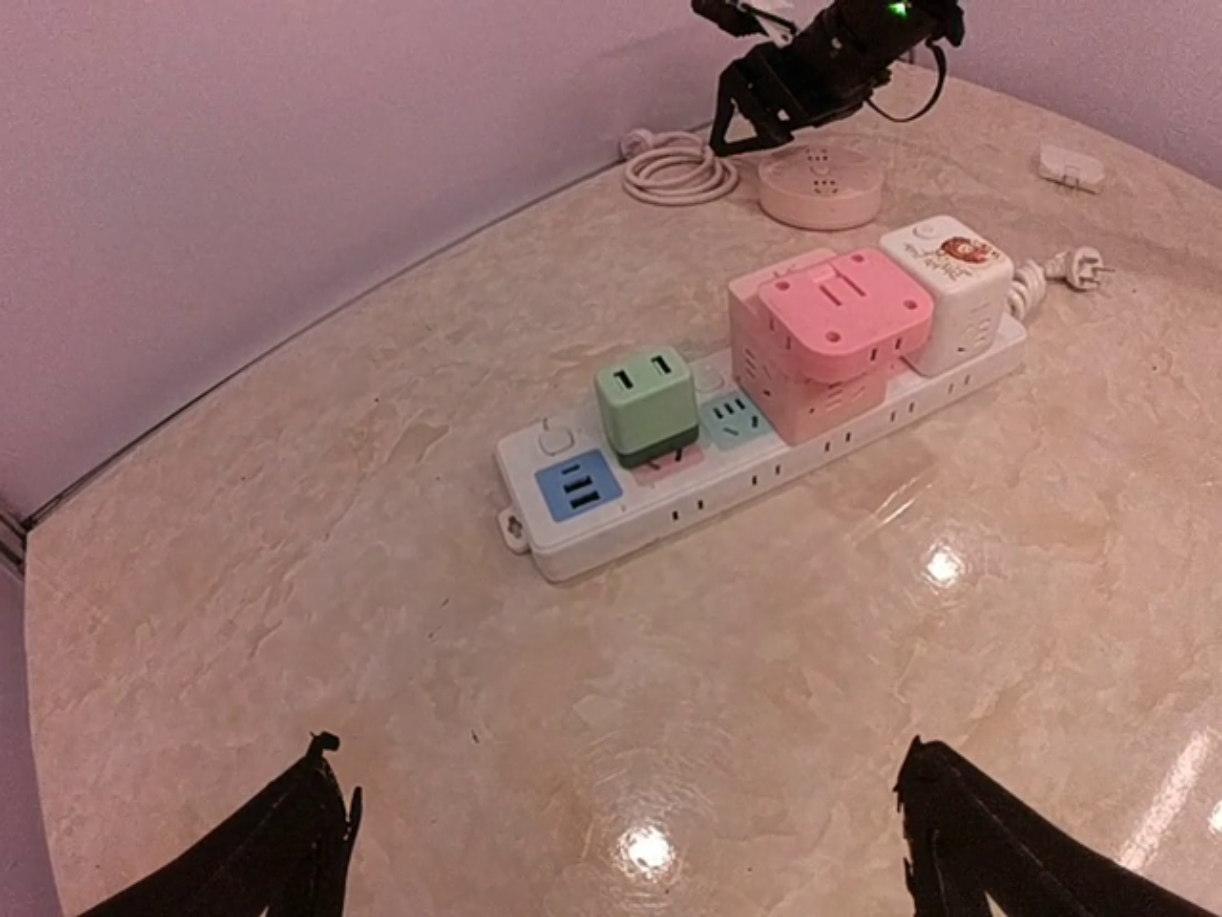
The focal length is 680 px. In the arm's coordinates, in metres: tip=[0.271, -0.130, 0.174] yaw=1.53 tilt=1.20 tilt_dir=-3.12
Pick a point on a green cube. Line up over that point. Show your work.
Green cube: at (646, 392)
Where the gripper would land: (690, 890)
Gap right in the image ~ -0.001 m
Gap up in the image ~ 0.189 m
Image right, in the arm's axes = (cos(yaw), sin(yaw)) = (cos(1.53), sin(1.53)) = (0.041, 0.999)
Image up, in the arm's axes = (-sin(yaw), cos(yaw)) = (-0.999, 0.041)
Move = gap right * image right + gap up * image up = -0.001 * (0.041, 0.999) + 0.189 * (-0.999, 0.041) = (-0.189, 0.007) m
Goal = tip + move = (0.271, -0.130) + (-0.189, 0.007) = (0.082, -0.123) m
Length of the move = sqrt((-0.189)**2 + 0.007**2) = 0.189 m
Already lined up (within 0.02 m)? 0.189 >= 0.02, so no
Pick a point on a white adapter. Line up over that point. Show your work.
White adapter: at (965, 272)
Where the gripper would land: (690, 890)
Gap right in the image ~ 0.158 m
Gap up in the image ~ 0.229 m
Image right, in the arm's axes = (cos(yaw), sin(yaw)) = (cos(1.53), sin(1.53)) = (0.041, 0.999)
Image up, in the arm's axes = (-sin(yaw), cos(yaw)) = (-0.999, 0.041)
Move = gap right * image right + gap up * image up = 0.158 * (0.041, 0.999) + 0.229 * (-0.999, 0.041) = (-0.222, 0.167) m
Goal = tip + move = (0.271, -0.130) + (-0.222, 0.167) = (0.049, 0.037) m
Length of the move = sqrt((-0.222)**2 + 0.167**2) = 0.278 m
Already lined up (within 0.02 m)? 0.278 >= 0.02, so no
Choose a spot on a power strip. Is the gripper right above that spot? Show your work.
Power strip: at (583, 511)
Where the gripper would land: (690, 890)
Gap right in the image ~ -0.037 m
Gap up in the image ~ 0.165 m
Image right, in the arm's axes = (cos(yaw), sin(yaw)) = (cos(1.53), sin(1.53)) = (0.041, 0.999)
Image up, in the arm's axes = (-sin(yaw), cos(yaw)) = (-0.999, 0.041)
Move = gap right * image right + gap up * image up = -0.037 * (0.041, 0.999) + 0.165 * (-0.999, 0.041) = (-0.166, -0.030) m
Goal = tip + move = (0.271, -0.130) + (-0.166, -0.030) = (0.105, -0.160) m
Length of the move = sqrt((-0.166)**2 + (-0.030)**2) = 0.169 m
Lined up (within 0.02 m)? 0.169 >= 0.02, so no
